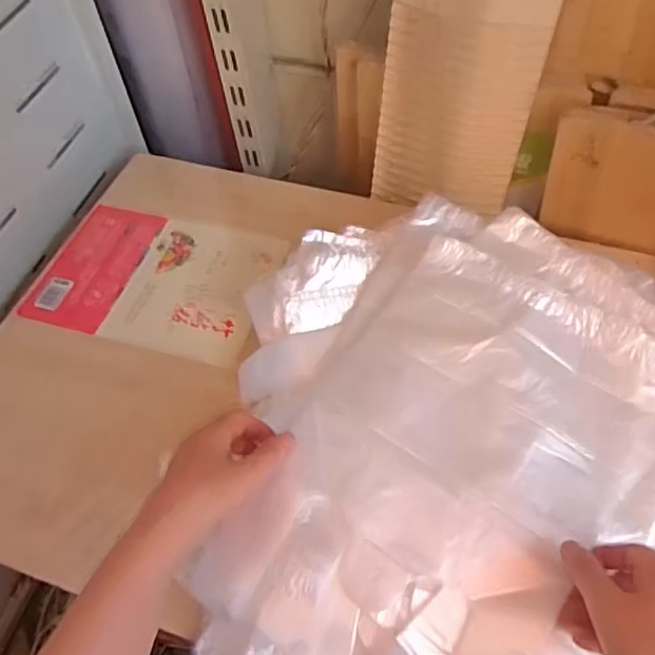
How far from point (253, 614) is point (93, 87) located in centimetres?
65.6

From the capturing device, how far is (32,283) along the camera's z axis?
73.1 centimetres

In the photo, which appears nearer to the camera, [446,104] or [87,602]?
[87,602]

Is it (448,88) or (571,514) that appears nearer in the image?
(571,514)

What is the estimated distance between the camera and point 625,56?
0.631m

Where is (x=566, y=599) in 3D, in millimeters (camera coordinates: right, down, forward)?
(160, 182, 417)

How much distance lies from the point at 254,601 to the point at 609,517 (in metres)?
0.264

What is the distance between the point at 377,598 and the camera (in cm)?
44.1

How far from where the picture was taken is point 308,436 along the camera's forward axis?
0.501 meters

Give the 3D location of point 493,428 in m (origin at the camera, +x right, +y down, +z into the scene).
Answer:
(0.127, 0.077, 0.477)

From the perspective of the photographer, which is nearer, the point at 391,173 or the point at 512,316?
the point at 512,316

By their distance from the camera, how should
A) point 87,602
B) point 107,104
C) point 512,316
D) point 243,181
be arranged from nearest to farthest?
point 87,602
point 512,316
point 107,104
point 243,181

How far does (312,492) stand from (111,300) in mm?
351

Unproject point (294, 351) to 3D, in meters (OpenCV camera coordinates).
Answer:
(-0.029, 0.022, 0.575)

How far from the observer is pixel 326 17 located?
721 millimetres

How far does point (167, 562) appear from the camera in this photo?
0.403m

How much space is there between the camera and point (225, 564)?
0.472 metres

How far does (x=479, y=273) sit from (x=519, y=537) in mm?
229

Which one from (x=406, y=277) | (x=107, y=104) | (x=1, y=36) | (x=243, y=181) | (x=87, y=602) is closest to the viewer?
(x=87, y=602)

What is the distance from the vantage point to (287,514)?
0.478 m

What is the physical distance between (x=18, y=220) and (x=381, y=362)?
475mm

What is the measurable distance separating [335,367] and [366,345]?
0.032 metres

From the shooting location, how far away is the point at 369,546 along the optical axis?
1.492 feet
